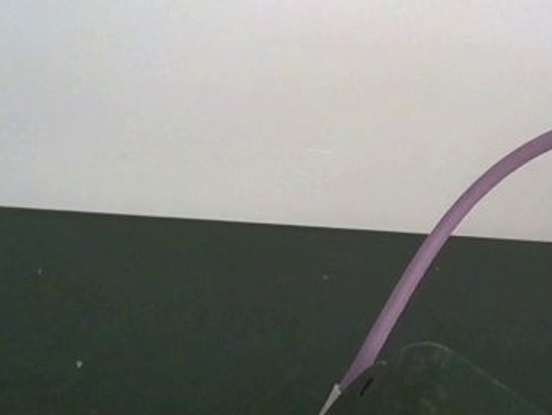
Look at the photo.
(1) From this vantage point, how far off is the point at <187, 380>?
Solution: 49.3 cm
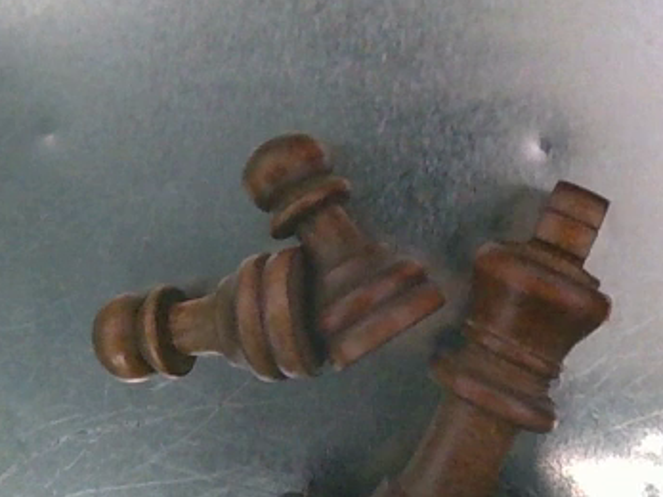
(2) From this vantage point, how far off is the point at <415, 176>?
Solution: 9.6 cm
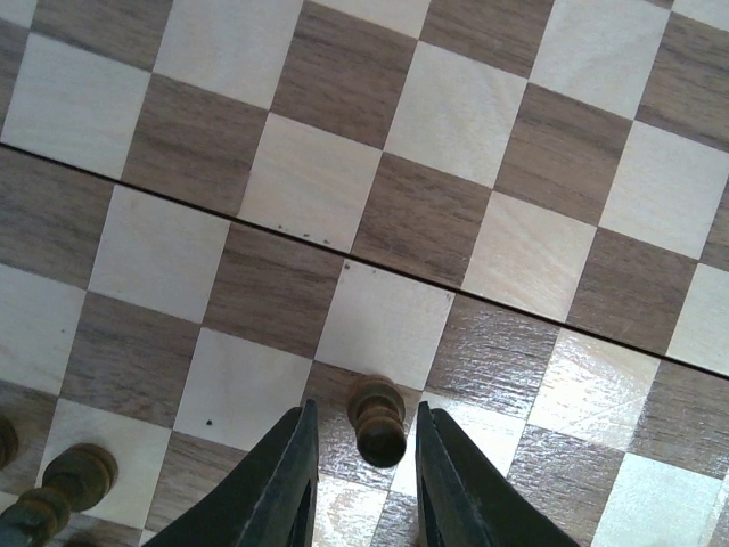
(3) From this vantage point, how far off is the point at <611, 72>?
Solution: 11.7 cm
